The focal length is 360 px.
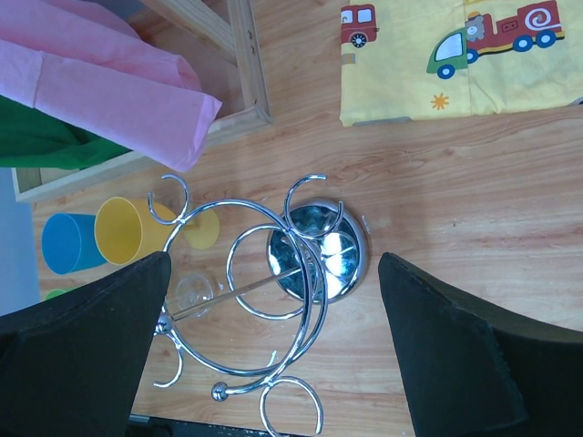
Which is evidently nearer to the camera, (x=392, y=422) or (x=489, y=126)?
(x=489, y=126)

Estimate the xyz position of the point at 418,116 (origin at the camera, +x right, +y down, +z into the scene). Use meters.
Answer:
(0.159, -0.123, 0.433)

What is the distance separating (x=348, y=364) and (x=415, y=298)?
422 mm

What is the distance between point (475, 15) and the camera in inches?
16.20

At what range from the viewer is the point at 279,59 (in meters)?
0.527

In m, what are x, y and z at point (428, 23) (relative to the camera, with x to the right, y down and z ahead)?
(0.172, -0.238, 0.433)

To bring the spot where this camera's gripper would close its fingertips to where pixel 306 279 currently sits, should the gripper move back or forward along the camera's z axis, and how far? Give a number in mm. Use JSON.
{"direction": "forward", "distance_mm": 99}

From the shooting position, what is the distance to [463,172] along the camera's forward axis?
0.428m

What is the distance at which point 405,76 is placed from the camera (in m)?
0.439

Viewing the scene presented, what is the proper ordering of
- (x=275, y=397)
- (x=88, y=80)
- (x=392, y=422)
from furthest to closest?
1. (x=275, y=397)
2. (x=392, y=422)
3. (x=88, y=80)

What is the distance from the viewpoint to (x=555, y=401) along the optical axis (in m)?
0.056

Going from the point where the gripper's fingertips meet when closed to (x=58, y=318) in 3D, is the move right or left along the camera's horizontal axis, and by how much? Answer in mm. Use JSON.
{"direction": "left", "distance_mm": 46}

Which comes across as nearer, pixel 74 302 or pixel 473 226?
pixel 74 302

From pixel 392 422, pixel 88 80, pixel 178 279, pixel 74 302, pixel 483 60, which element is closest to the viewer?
pixel 74 302

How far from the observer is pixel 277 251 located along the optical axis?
1.667 ft

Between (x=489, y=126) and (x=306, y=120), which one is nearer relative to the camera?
(x=489, y=126)

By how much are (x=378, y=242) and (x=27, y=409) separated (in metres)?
0.435

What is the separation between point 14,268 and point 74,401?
2.948 ft

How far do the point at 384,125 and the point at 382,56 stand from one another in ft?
0.283

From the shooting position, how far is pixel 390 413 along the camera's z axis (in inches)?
18.32

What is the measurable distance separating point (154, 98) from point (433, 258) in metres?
0.364

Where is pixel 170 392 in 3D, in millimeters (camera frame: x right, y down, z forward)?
(-208, 312, 619)

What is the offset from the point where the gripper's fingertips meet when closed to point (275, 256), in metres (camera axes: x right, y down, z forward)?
(-0.013, 0.038, 0.361)

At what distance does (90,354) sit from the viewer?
0.297 ft

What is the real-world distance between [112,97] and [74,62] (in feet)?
0.134

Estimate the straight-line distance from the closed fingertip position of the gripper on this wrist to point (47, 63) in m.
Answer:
0.215

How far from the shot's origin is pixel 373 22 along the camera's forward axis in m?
0.460
